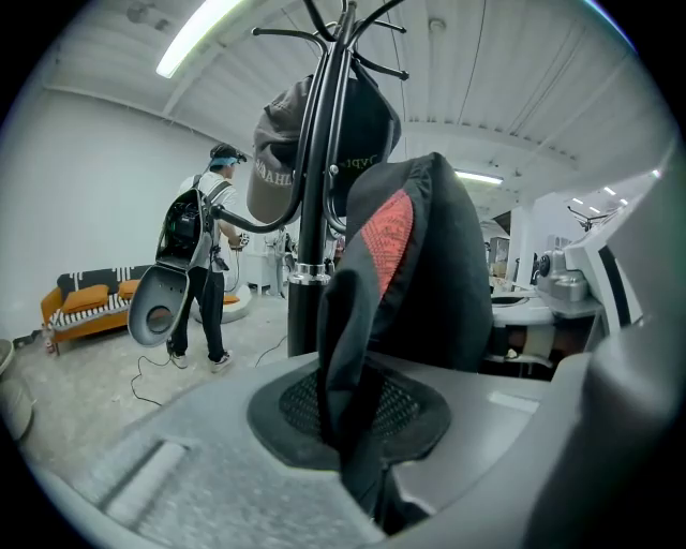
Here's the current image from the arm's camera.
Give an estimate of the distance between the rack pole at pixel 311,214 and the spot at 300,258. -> 2.1 inches
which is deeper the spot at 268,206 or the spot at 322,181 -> the spot at 268,206
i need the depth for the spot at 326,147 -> 6.4 inches
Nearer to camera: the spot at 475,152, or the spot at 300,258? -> the spot at 300,258
